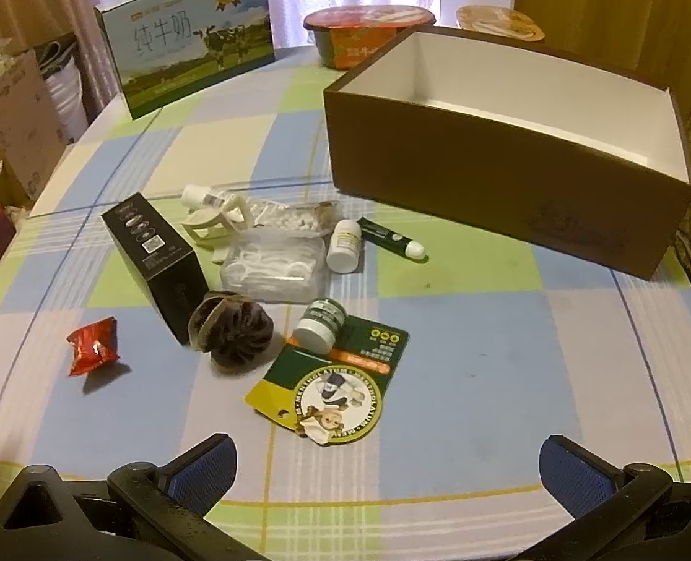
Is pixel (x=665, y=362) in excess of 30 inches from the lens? No.
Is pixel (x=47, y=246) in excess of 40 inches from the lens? No.
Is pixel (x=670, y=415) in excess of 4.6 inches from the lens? Yes.
